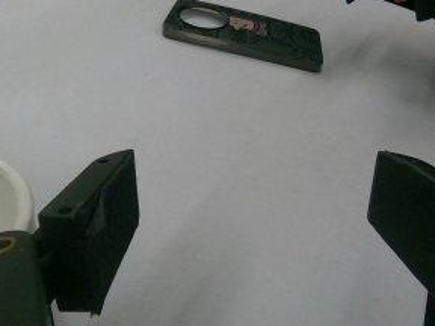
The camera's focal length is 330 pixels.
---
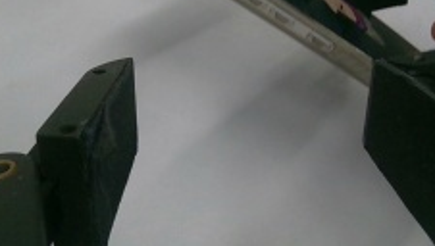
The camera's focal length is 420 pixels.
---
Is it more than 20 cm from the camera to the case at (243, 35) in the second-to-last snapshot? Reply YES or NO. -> YES.
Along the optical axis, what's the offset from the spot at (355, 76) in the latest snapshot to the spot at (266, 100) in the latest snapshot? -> 7.7 cm.
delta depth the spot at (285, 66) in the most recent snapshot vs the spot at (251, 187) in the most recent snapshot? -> 4.4 cm.
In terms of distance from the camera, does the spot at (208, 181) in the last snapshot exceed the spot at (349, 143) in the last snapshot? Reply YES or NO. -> NO.
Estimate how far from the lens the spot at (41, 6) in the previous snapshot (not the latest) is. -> 32.8 cm.
